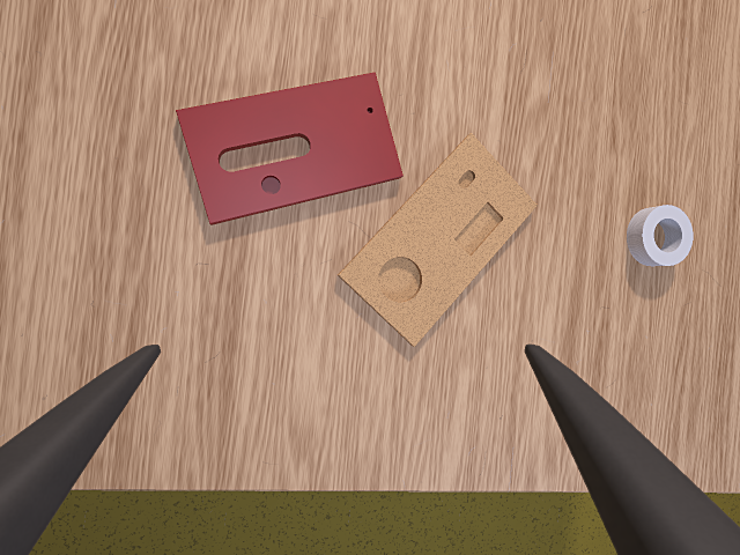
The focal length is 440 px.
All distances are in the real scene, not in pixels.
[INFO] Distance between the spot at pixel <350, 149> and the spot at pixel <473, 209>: 11.7 centimeters
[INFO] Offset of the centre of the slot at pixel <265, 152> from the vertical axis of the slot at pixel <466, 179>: 16.9 centimeters
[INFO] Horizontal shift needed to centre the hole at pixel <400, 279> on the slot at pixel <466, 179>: 10.5 centimeters
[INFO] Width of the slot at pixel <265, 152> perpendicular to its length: 1.8 centimeters
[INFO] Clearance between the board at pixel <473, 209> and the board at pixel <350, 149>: 1.7 centimeters
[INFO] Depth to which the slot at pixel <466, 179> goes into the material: 0.4 centimeters
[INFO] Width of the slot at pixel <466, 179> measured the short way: 1.0 centimeters
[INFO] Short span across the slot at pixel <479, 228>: 2.1 centimeters
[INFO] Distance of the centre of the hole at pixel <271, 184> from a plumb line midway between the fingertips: 9.3 centimeters
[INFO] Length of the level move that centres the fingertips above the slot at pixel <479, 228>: 16.9 centimeters
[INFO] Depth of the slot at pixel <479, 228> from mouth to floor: 0.4 centimeters
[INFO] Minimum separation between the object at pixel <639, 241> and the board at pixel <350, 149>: 23.1 centimeters
